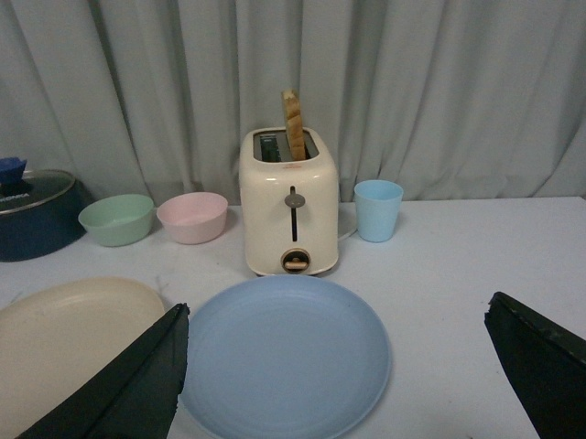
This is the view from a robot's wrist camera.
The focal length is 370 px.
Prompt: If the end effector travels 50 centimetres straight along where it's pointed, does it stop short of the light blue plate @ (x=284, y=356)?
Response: no

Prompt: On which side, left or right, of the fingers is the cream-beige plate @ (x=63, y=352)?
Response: The cream-beige plate @ (x=63, y=352)? left.

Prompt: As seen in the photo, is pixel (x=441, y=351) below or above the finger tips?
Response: In the photo, pixel (x=441, y=351) is below the finger tips.

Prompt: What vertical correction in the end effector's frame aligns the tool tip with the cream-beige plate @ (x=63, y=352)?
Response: Move the gripper 10.6 inches down.

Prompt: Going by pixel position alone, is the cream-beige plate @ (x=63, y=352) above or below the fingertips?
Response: The cream-beige plate @ (x=63, y=352) appears below the fingertips in the 2D image.

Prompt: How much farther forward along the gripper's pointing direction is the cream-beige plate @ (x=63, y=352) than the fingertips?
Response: 8.3 inches.

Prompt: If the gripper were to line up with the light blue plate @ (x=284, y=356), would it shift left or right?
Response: Going by the photo, left.

